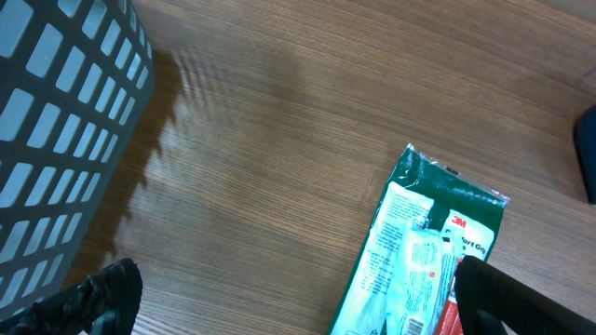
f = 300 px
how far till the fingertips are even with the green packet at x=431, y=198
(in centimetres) Approximately 21 centimetres.
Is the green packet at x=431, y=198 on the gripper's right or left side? Right, I think.
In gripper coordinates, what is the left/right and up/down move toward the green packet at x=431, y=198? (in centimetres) You'd move 14 centimetres to the right and 10 centimetres down.
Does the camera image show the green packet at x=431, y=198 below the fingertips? No.
